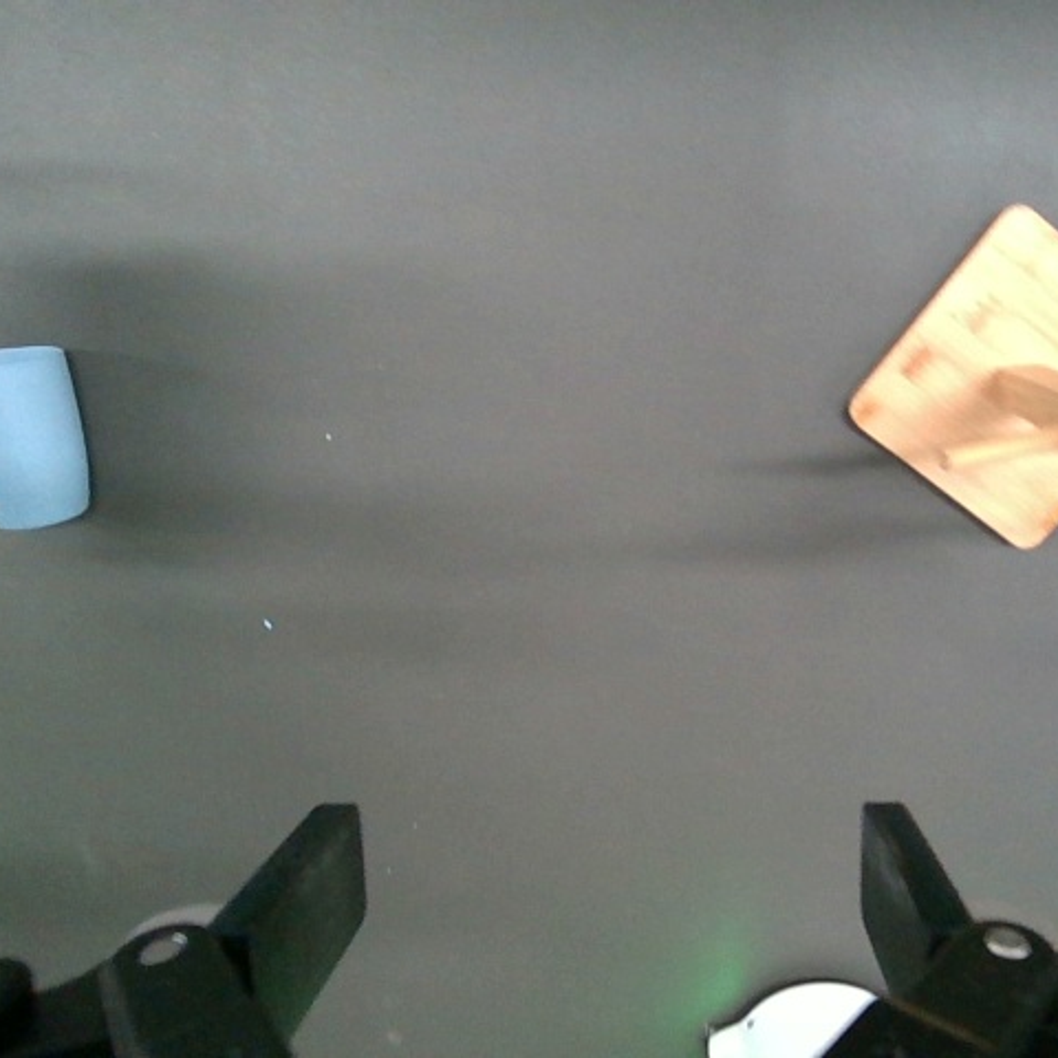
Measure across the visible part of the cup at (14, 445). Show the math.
True size: about 11.8 cm
Edges: (2, 348), (26, 529)
Size in the image = sqrt((26 - 2)^2 + (529 - 348)^2) = 183 px
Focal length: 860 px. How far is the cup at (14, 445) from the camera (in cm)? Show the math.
Distance from the camera = focal length * true size / size in the image = 860 * 11.8 / 183 = 55.5 cm
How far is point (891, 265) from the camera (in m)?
0.518
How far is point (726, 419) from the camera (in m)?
0.552
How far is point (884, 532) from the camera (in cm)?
57.1
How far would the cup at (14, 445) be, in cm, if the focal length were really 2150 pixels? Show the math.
Distance from the camera = focal length * true size / size in the image = 2150 * 11.8 / 183 = 138.6 cm
